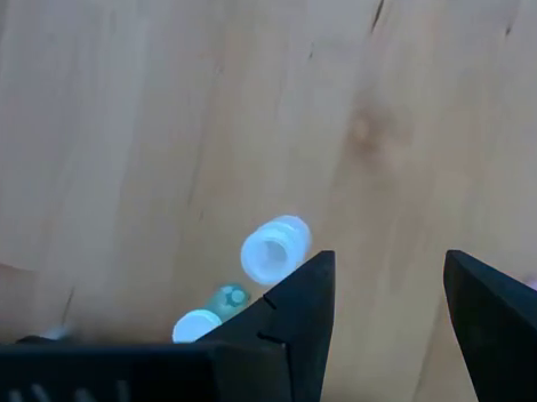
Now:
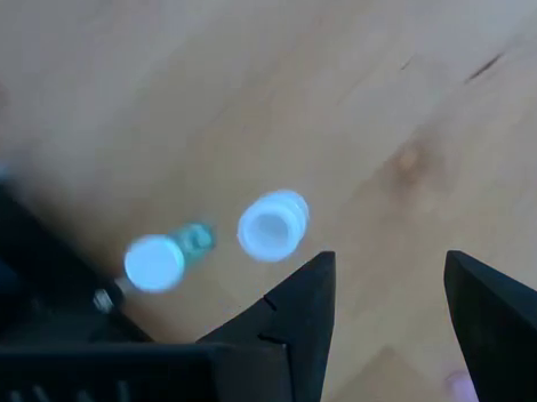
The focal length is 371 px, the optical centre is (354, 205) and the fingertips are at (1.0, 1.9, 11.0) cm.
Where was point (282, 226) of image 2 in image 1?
[276, 245]
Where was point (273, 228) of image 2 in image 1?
[270, 251]
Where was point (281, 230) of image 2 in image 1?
[277, 248]
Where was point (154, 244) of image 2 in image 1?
[188, 317]
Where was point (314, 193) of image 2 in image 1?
[302, 206]
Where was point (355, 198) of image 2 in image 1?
[337, 189]
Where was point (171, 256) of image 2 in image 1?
[206, 319]
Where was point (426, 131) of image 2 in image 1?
[363, 99]
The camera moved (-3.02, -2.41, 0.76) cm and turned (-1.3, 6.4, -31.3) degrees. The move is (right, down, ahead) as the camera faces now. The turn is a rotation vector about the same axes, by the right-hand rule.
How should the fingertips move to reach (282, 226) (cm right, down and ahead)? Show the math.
In image 1: (276, 245)
Lens distortion: small
Corrected for the turn = (276, 245) rotated by (1.3, -6.4, 31.3) degrees = (226, 179)
Parallax in x = 226 - 282 = -56 px
Pixels from centre = 226 - 354 = -128 px
Depth = (focal length * move right - pixels from centre * move ahead) / parallax = (371 * (-3.02) - (-128) * 0.76) / (-56) = (-1120.42 - (-97.28)) / (-56) = -1023.14 / (-56) = 18.3 cm
Right of the camera = (x - centre x) * depth / focal length = (282 - 354) * 18.3 / 371 = -3.6 cm
Down from the camera = (y - centre y) * depth / focal length = (226 - 205) * 18.3 / 371 = 1.0 cm
Offset = (right, down, depth) - fingertips = (-3.6, 1.0, 18.3) - (1.0, 1.9, 11.0) = (-4.6, -0.9, 7.3) cm
Between the fingers? no
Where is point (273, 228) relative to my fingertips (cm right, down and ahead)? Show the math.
In image 1: (270, 251)
Lens distortion: small
Corrected for the turn = (270, 251) rotated by (1.3, -6.4, 31.3) degrees = (217, 181)
Parallax in x = 217 - 273 = -56 px
Pixels from centre = 217 - 354 = -137 px
Depth = (focal length * move right - pixels from centre * move ahead) / parallax = (371 * (-3.02) - (-137) * 0.76) / (-56) = (-1120.42 - (-104.12)) / (-56) = -1016.3 / (-56) = 18.1 cm
Right of the camera = (x - centre x) * depth / focal length = (273 - 354) * 18.1 / 371 = -4.0 cm
Down from the camera = (y - centre y) * depth / focal length = (228 - 205) * 18.1 / 371 = 1.1 cm
Offset = (right, down, depth) - fingertips = (-4.0, 1.1, 18.1) - (1.0, 1.9, 11.0) = (-5.0, -0.8, 7.1) cm
Between the fingers? no
